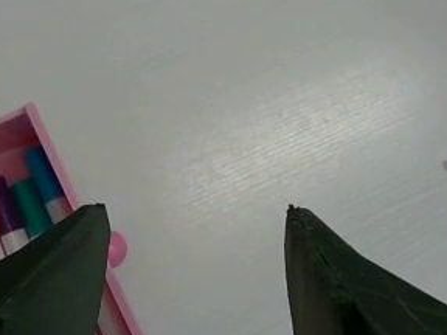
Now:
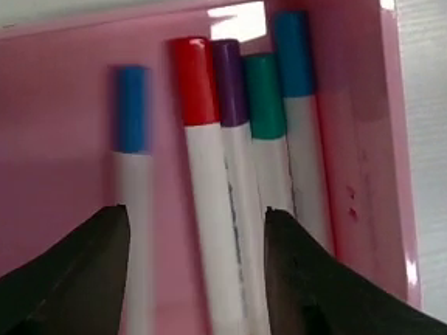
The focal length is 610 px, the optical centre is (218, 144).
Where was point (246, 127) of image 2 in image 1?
[20, 231]
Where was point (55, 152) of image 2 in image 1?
out of view
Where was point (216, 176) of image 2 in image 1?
hidden
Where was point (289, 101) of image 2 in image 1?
[48, 205]
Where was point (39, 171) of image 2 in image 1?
out of view
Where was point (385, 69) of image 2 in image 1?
[47, 156]
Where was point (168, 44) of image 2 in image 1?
out of view
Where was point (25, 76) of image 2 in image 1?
out of view
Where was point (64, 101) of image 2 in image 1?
out of view
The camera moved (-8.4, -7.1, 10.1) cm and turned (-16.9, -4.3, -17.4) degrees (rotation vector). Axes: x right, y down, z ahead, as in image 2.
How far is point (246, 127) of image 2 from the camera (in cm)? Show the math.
Same point in image 1: (20, 231)
Lens distortion: small
With the camera's turn undone = (20, 231) rotated by (16.9, 4.3, 17.4) degrees = (77, -4)
Shift in x = 77 − 246 = -169 px
Pixels from centre = 77 − 218 = -141 px
Depth = (focal length × move right − pixels from centre × move ahead) / shift = (610 × (-8.4) − (-141) × 10.1) / (-169) = (-5124 − (-1424.1)) / (-169) = -3699.9 / (-169) = 21.9 cm
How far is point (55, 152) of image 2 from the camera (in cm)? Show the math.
Same point in image 1: out of view, so can't triangulate
Depth ≈ 21.9 cm
